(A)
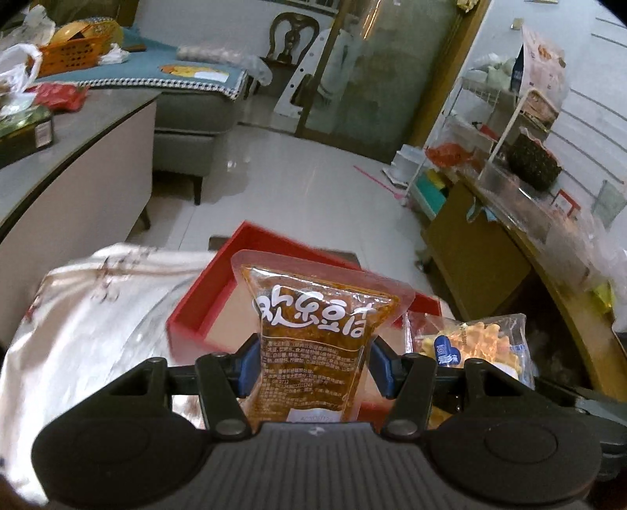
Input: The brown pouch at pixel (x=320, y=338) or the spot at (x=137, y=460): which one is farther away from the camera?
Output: the brown pouch at pixel (x=320, y=338)
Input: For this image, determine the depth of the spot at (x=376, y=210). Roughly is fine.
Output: ~128 centimetres
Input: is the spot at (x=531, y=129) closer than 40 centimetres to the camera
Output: no
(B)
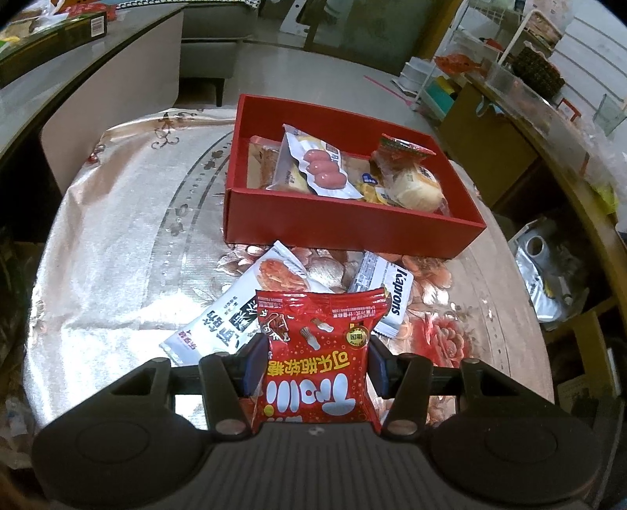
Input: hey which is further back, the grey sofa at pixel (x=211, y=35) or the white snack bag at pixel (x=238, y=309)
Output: the grey sofa
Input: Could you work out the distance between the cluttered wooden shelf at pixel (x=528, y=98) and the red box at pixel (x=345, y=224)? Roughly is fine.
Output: ~75 centimetres
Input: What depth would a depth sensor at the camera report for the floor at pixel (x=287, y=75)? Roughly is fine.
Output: ~115 centimetres
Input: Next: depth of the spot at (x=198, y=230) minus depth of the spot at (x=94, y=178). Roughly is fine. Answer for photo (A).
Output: ~48 centimetres
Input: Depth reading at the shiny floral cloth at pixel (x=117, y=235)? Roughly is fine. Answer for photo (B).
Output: ~24 centimetres
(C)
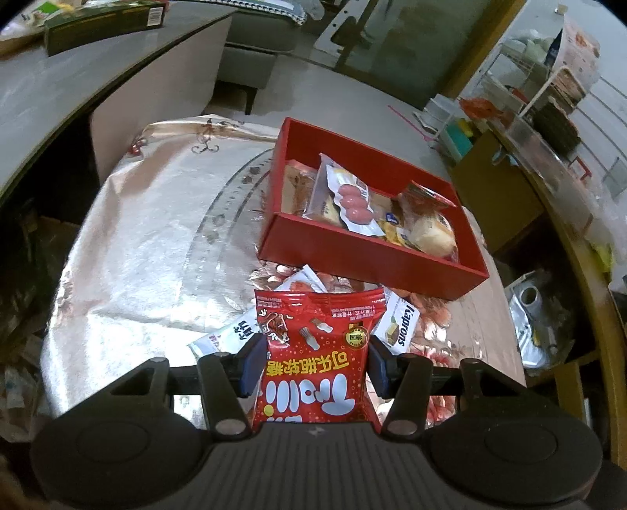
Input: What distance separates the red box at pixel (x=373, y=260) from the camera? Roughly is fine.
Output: ~30 centimetres
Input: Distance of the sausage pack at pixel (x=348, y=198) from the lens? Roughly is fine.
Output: ~33 centimetres
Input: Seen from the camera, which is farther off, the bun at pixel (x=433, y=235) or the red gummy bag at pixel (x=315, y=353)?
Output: the bun
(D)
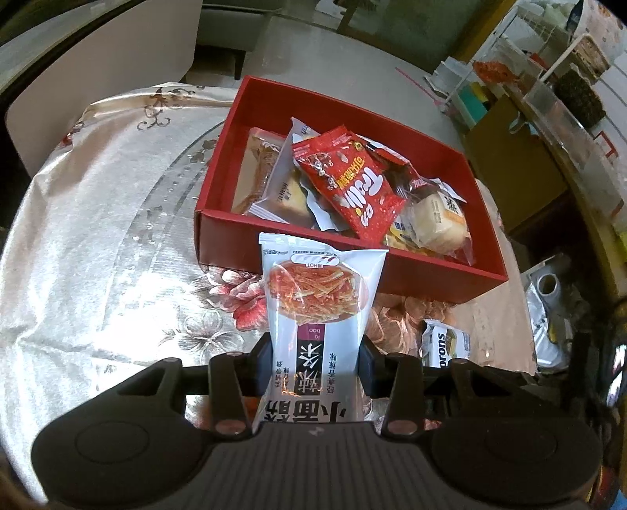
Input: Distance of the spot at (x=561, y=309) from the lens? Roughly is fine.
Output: ~53 centimetres
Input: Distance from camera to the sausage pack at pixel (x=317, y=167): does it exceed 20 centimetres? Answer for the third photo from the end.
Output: yes
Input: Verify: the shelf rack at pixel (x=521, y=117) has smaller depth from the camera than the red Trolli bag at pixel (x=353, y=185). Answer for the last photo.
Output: no
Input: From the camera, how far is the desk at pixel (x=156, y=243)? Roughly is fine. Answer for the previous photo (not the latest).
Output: ~26 centimetres
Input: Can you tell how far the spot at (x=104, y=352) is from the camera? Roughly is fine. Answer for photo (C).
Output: ~19 centimetres
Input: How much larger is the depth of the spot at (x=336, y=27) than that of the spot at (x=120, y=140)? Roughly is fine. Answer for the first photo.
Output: ~85 centimetres
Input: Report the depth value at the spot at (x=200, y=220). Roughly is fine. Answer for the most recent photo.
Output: ~17 centimetres
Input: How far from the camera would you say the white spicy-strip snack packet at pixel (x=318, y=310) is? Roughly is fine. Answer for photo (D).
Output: ~14 centimetres
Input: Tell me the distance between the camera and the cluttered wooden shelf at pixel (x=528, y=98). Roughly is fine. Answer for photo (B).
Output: ~53 centimetres
